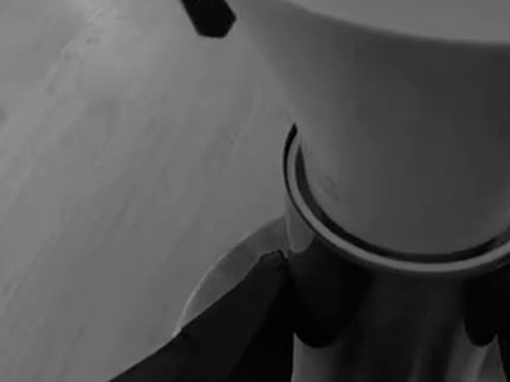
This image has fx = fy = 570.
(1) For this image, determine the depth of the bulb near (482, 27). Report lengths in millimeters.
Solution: 40 millimetres.
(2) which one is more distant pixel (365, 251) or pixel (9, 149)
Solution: Pixel (9, 149).
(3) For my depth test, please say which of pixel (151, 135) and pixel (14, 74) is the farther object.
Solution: Pixel (14, 74).
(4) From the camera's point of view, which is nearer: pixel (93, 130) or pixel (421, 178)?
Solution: Pixel (421, 178).
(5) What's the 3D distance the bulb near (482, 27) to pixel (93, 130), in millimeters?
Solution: 196 millimetres.
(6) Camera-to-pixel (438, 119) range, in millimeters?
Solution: 49 millimetres.
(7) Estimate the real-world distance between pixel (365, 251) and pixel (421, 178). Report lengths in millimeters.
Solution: 18 millimetres.
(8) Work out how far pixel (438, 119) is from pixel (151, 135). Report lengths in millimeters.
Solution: 176 millimetres.
